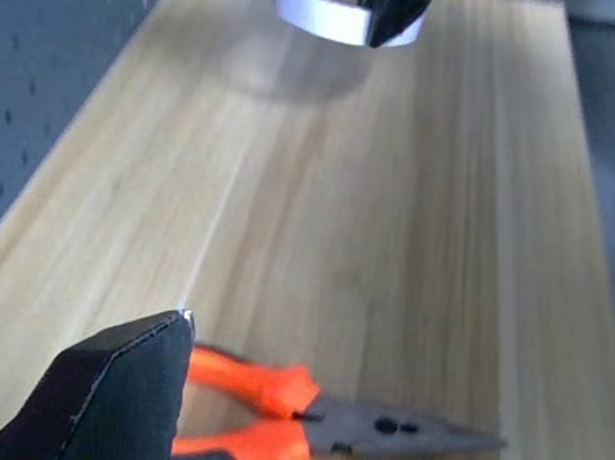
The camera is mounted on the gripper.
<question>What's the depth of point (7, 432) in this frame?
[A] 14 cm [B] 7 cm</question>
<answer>[B]</answer>
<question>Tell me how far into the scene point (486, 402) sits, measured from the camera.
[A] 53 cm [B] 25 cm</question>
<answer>[B]</answer>
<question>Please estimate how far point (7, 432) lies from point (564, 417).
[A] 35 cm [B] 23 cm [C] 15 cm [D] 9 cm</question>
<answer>[B]</answer>
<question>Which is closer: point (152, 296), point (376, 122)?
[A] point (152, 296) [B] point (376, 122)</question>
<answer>[A]</answer>
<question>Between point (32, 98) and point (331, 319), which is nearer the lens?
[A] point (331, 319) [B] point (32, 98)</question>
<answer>[A]</answer>
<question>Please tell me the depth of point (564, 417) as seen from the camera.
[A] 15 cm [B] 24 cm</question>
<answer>[B]</answer>
